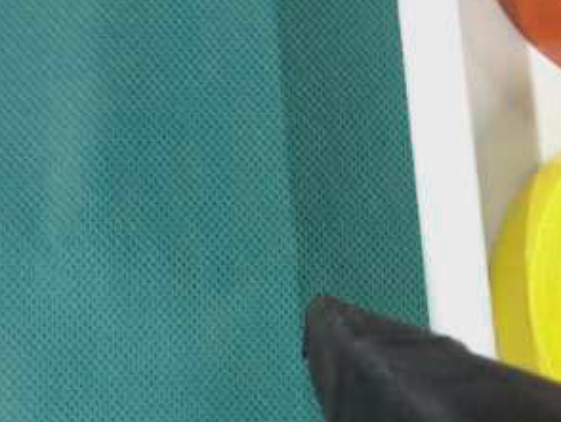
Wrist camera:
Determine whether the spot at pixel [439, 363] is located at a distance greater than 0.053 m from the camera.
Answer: yes
